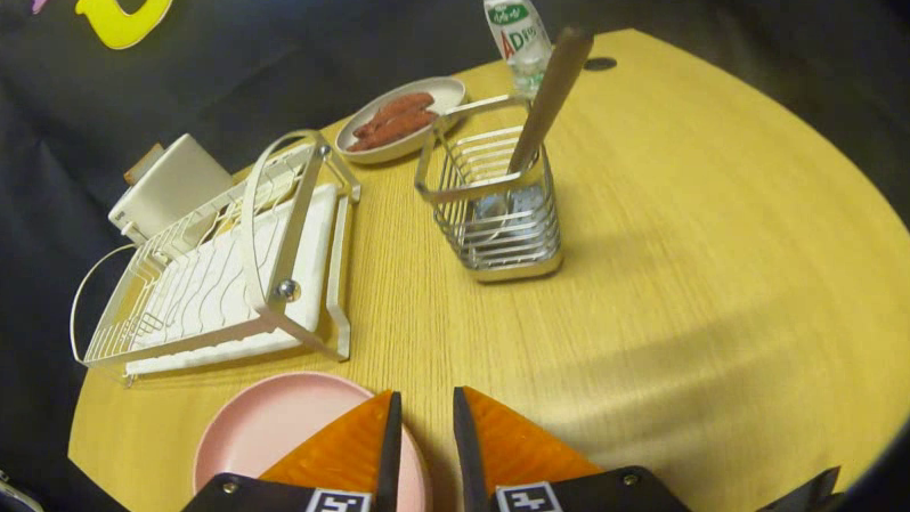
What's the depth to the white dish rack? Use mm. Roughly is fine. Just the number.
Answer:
214
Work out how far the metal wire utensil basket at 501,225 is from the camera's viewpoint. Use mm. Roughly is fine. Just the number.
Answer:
233
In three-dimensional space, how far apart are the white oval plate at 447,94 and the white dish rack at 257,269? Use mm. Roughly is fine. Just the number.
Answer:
427
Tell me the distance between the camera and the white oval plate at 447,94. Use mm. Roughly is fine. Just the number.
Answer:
511
